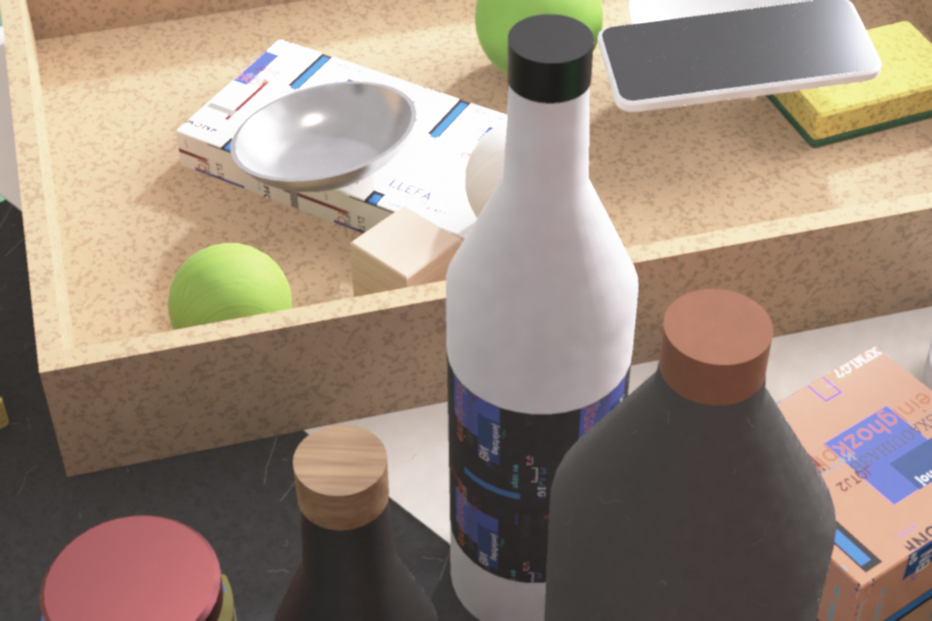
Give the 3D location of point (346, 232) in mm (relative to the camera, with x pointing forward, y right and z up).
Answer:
(945, -70, 45)

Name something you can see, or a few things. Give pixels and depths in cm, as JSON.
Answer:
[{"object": "bottle", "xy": [531, 326], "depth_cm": 61.4}, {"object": "bowl", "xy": [324, 136], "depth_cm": 95.9}]

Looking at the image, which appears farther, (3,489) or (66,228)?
(66,228)

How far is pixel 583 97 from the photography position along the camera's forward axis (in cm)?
57.3

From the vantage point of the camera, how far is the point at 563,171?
587 mm

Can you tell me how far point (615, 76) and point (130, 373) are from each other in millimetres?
349

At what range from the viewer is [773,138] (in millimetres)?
1007

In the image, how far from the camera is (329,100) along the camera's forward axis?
3.172ft

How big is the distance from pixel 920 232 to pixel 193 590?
0.441 meters

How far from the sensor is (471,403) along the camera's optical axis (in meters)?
0.655

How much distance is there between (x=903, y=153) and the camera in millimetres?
995

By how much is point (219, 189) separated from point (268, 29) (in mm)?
169

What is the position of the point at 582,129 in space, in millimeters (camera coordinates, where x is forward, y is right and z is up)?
(581, 41, 65)

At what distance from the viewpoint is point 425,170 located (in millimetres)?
943

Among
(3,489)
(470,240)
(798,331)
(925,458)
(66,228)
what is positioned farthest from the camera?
(66,228)

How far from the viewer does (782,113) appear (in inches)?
40.19

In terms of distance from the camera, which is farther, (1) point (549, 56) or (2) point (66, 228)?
(2) point (66, 228)

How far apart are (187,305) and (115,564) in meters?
0.218
